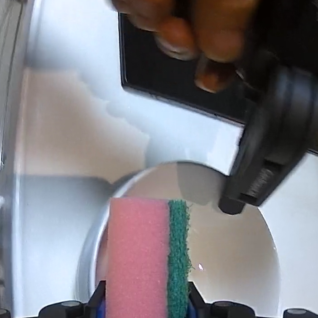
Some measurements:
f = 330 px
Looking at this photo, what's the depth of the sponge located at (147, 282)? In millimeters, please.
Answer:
116 millimeters
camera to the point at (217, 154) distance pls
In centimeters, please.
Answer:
37.6 centimeters
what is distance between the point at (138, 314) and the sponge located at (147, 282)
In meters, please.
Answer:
0.012 meters
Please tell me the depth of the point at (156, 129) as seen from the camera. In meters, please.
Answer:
0.339 meters
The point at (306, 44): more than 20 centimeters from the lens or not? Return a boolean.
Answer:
False
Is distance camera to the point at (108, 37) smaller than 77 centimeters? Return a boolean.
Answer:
True
